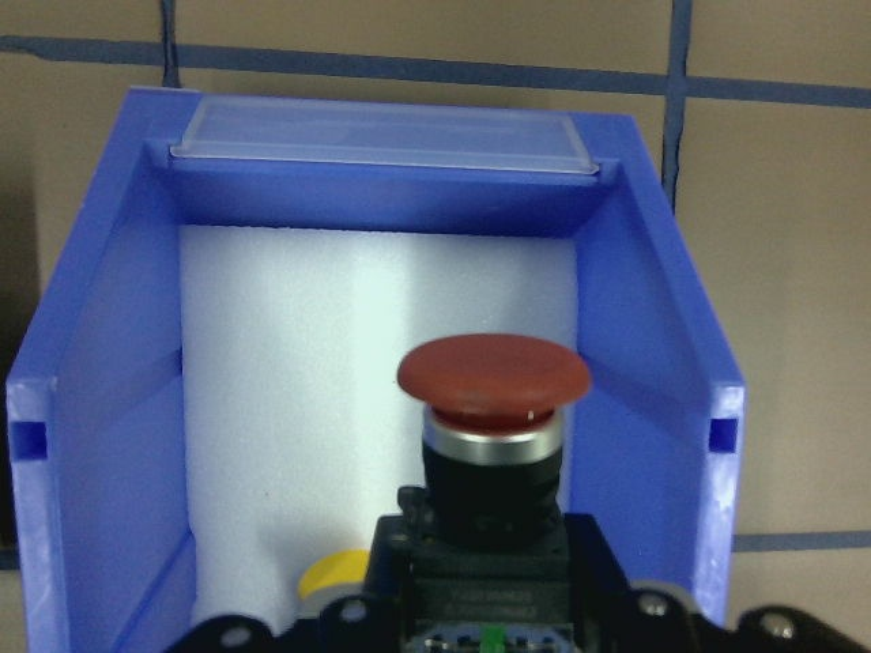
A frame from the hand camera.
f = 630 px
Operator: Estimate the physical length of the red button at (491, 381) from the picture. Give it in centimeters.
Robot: In real life, the red button at (491, 381) is about 4.3 centimeters long.
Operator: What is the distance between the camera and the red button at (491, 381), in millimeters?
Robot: Relative to the camera, the red button at (491, 381) sits at a depth of 134 millimeters.
